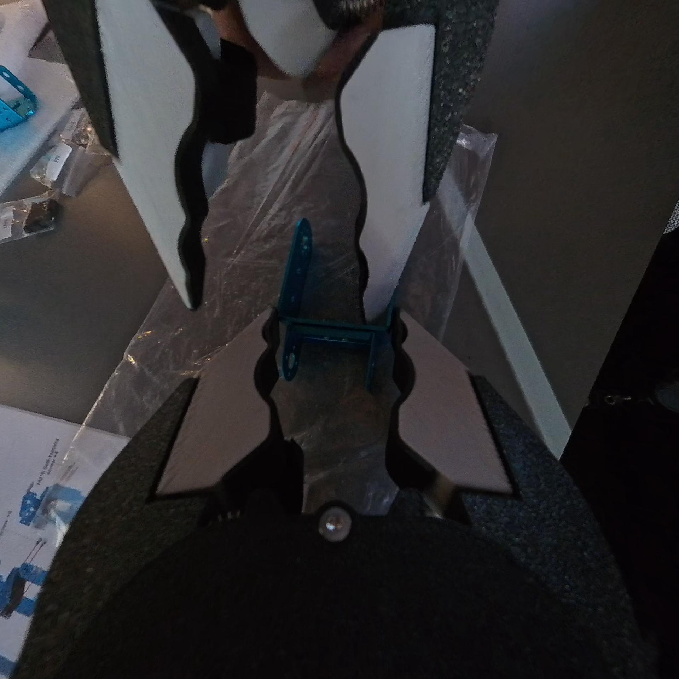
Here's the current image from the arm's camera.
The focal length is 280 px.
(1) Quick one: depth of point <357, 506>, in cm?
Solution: ~13.4 cm
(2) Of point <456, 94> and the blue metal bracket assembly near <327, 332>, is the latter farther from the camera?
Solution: yes
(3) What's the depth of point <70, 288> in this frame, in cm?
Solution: ~20.3 cm
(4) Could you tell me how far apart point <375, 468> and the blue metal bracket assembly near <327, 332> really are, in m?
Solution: ~0.070 m
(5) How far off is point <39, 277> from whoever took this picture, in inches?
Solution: ~8.3 in
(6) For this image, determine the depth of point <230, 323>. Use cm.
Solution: ~17.3 cm
